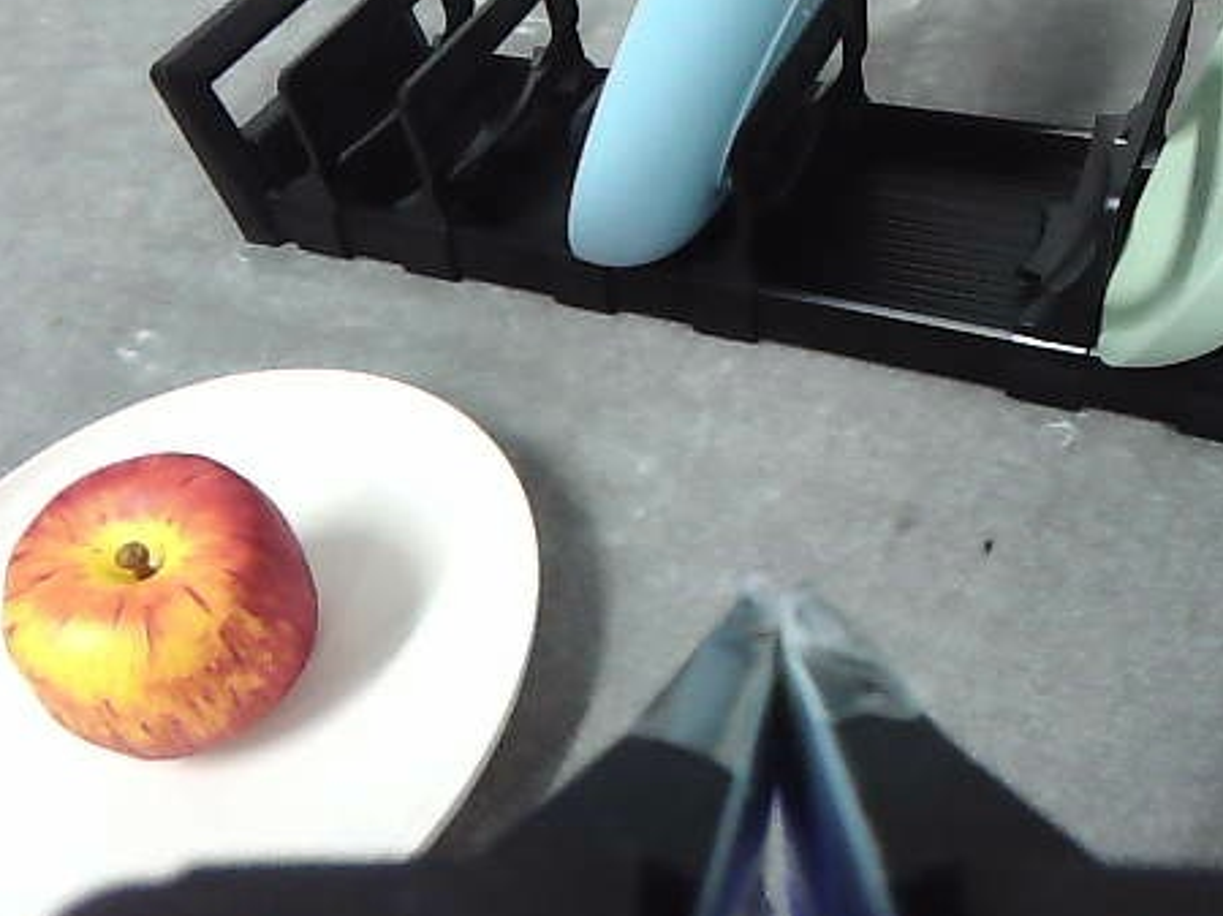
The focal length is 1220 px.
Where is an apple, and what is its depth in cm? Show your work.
Pixel: (156, 588)
Opposite edges: (76, 481), (242, 729)
Span in pixels = √((242 - 76)² + (729 - 481)²) = 298 px
True span ≈ 7.4 cm
Depth = focal length · true span / span in pixels = 1220 · 7.4 / 298 = 30.3 cm
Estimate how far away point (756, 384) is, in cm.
39.6
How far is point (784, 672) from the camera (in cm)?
10.9
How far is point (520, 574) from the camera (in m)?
0.331
